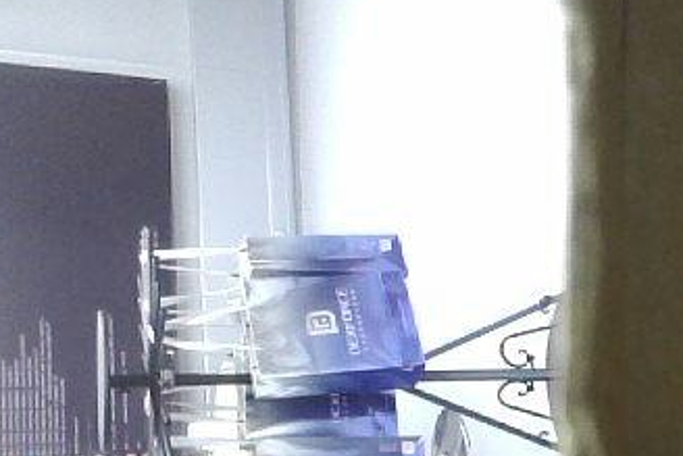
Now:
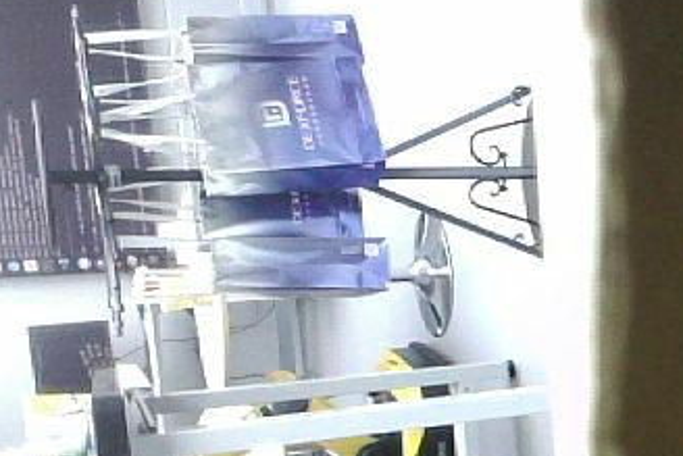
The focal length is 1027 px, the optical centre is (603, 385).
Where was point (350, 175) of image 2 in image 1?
[389, 378]
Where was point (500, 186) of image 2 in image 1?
[528, 386]
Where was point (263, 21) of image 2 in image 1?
[316, 240]
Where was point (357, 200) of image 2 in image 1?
[393, 401]
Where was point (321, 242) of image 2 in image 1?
[359, 441]
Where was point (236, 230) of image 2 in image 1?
[278, 429]
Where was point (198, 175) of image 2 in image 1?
[248, 379]
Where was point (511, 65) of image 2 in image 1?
[538, 277]
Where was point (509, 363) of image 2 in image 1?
out of view
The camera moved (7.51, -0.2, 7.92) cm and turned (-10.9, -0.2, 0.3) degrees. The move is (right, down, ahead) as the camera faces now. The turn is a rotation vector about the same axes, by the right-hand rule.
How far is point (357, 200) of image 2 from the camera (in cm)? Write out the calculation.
Same point in image 1: (393, 401)
Lens distortion: small
Without the rotation = (393, 401) rotated by (10.9, 0.2, -0.3) degrees = (393, 205)
Disparity in x = 393 - 357 = 36 px
Pixels from centre = 393 - 603 = -210 px
Depth = (focal length * move right - pixels from centre * move ahead) / disparity = (1027 * 7.51 - (-210) * 7.92) / 36 = (7712.77 - (-1663.2)) / 36 = 9375.97 / 36 = 260.4 cm
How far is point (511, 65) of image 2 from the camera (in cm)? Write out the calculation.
Same point in image 1: (538, 277)
Lens distortion: small
Without the rotation = (538, 277) rotated by (10.9, 0.2, -0.3) degrees = (538, 73)
Disparity in x = 538 - 511 = 27 px
Pixels from centre = 538 - 603 = -65 px
Depth = (focal length * move right - pixels from centre * move ahead) / disparity = (1027 * 7.51 - (-65) * 7.92) / 27 = (7712.77 - (-514.8)) / 27 = 8227.57 / 27 = 304.7 cm
